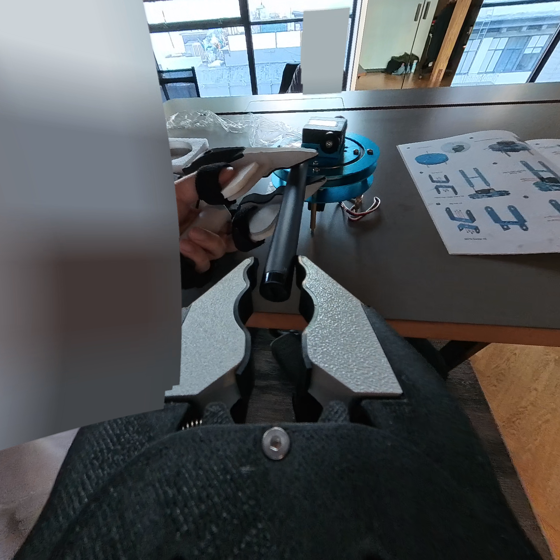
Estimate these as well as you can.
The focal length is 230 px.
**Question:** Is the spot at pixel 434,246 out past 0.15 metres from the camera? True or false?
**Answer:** True.

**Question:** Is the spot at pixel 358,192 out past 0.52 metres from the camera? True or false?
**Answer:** False.

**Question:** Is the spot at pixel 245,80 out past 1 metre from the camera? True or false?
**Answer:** True.

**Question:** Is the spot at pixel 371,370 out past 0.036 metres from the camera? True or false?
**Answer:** True.

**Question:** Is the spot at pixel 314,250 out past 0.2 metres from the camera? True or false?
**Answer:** True.

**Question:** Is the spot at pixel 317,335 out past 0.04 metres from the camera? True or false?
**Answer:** True.

